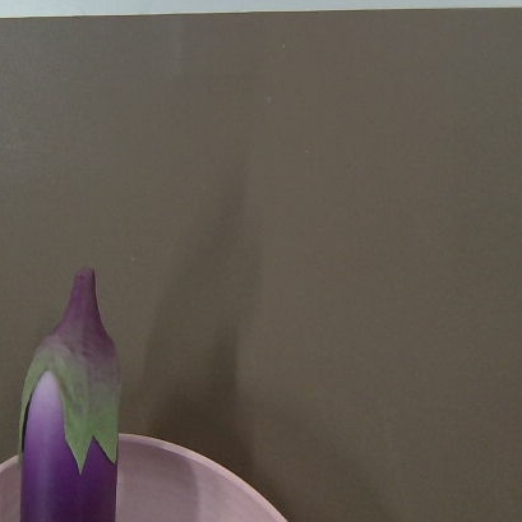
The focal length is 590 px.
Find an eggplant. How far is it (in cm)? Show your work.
Pixel: (69, 406)
Edge pixels: (23, 394), (119, 397)
Size in pixels = sqrt((119 - 23)^2 + (397 - 394)^2) = 96 px
Real size ≈ 3.6 cm
Depth = focal length * real size / size in pixels = 590 * 3.6 / 96 = 22.1 cm
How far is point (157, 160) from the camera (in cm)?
30.1
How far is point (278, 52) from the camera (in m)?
0.30
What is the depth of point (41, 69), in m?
0.32
